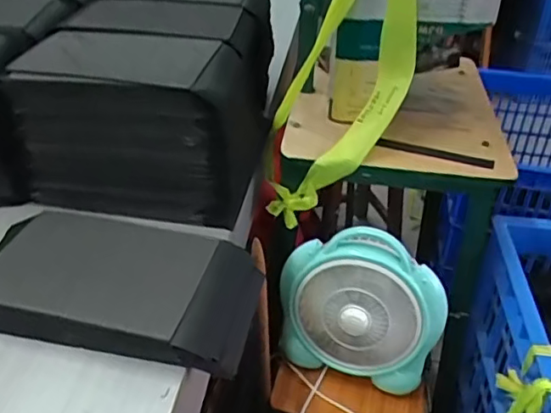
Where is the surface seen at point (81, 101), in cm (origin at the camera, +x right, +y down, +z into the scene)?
(-21.6, -11.7, 64.2)

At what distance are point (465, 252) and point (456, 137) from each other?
9.05 inches

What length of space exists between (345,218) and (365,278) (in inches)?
35.37

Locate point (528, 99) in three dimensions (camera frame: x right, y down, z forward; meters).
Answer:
(0.854, -0.361, 1.977)

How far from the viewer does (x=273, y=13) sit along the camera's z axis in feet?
3.38

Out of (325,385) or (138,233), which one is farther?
(325,385)

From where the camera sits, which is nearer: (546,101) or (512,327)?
(512,327)

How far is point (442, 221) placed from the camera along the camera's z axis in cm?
146.4

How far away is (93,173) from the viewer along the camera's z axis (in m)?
0.69

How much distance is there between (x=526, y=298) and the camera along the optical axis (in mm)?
841

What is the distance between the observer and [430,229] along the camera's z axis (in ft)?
4.92

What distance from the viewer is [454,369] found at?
1.16 metres

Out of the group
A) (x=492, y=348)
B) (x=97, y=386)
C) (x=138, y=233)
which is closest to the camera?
(x=97, y=386)

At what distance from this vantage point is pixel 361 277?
848 millimetres

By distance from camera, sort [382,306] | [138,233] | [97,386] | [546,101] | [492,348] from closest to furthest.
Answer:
1. [97,386]
2. [138,233]
3. [382,306]
4. [492,348]
5. [546,101]

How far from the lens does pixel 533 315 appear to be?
82.3 cm

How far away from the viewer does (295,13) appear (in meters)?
0.98

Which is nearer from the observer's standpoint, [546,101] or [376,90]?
[376,90]

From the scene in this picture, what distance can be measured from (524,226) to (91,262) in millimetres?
696

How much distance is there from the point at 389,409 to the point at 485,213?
1.156 feet

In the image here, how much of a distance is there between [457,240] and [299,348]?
0.75 metres

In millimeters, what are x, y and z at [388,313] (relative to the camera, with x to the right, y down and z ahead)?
(160, 151, 825)

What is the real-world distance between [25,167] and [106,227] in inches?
5.87
